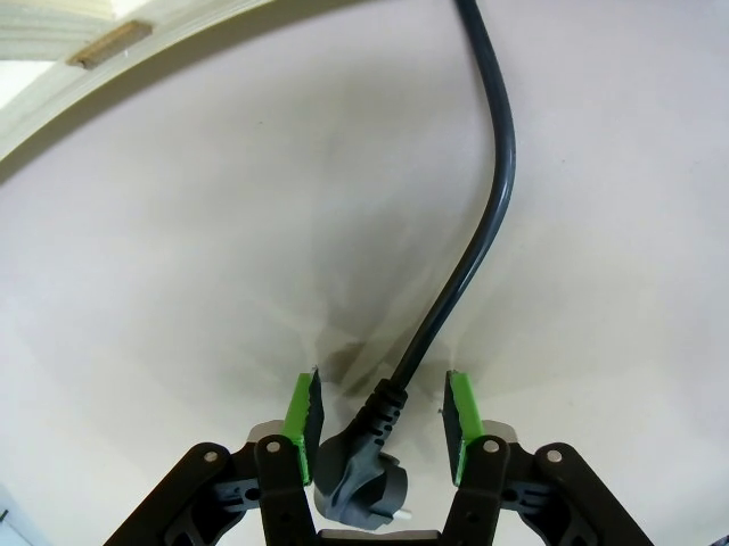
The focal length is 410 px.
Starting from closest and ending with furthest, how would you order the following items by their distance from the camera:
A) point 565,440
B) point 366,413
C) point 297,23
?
point 297,23
point 366,413
point 565,440

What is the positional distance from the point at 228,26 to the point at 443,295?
121 mm

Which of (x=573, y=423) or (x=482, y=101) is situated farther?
(x=573, y=423)

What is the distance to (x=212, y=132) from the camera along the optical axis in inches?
5.16

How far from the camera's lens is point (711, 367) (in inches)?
5.93

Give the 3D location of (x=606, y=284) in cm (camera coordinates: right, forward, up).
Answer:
(9.3, 14.1, -0.1)

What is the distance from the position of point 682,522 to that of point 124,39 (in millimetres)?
386

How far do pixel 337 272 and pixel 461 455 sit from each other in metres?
0.076

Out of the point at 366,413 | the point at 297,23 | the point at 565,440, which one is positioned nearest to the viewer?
the point at 297,23

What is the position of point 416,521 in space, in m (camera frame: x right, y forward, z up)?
(0.027, 0.195, -0.128)

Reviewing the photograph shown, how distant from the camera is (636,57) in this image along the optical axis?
0.109 metres

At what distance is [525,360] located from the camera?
15.5 cm

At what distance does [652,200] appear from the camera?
0.127 metres

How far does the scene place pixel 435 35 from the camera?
115mm

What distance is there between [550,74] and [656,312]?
4.15 inches

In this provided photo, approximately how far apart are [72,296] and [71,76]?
0.410ft

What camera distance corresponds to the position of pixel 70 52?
61mm

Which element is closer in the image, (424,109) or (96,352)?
(424,109)

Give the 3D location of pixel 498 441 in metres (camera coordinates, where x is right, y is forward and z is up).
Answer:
(0.036, 0.101, -0.043)

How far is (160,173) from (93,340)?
0.093 m

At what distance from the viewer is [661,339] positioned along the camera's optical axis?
0.147 m

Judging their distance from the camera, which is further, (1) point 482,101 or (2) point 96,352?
(2) point 96,352

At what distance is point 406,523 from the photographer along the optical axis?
0.196 metres
